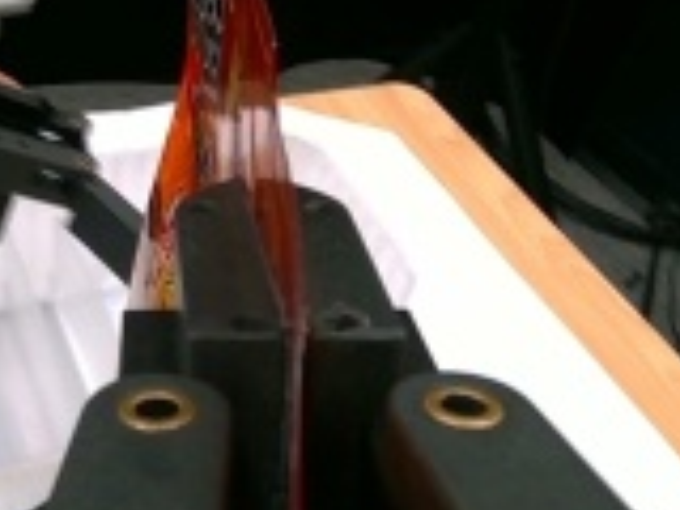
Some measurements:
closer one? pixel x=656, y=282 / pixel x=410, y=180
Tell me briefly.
The nearer one is pixel x=410, y=180.

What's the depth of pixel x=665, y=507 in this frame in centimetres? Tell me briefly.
Roughly 50.0 cm from the viewpoint.

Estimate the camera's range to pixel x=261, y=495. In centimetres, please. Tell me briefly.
8.1 cm.

